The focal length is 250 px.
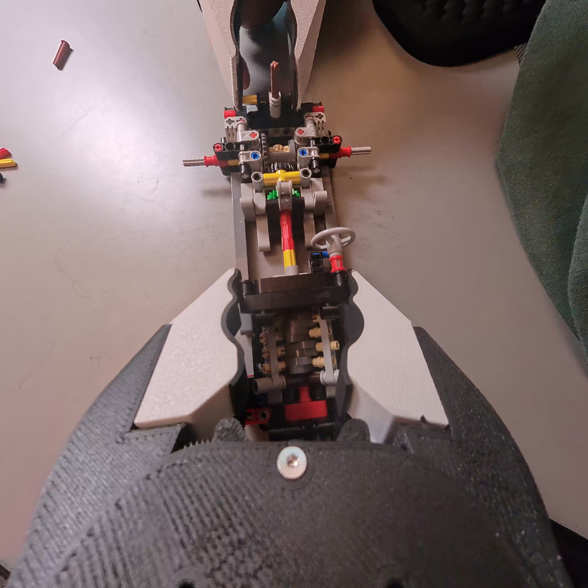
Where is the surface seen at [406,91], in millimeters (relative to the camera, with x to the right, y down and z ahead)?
(98, -177, 216)

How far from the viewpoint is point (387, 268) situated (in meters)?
0.180

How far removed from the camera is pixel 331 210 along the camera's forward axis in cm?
17.9

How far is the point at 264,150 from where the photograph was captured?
169 mm

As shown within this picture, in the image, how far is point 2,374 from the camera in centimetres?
15.5

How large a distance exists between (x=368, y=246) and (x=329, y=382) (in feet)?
0.342

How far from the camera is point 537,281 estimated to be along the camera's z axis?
0.181 metres

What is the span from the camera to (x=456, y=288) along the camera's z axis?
0.584 ft

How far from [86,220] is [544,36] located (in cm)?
33.2

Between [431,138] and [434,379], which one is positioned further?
[431,138]

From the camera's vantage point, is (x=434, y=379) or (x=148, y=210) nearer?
(x=434, y=379)

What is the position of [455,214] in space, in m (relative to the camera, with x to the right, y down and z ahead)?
(0.125, -0.061, 0.191)

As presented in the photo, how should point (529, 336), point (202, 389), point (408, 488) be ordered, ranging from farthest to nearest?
point (529, 336) > point (202, 389) > point (408, 488)

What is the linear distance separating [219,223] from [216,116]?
3.82 inches

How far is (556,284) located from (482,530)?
20.7 cm

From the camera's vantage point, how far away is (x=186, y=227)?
7.15 inches

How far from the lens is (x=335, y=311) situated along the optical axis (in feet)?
0.421
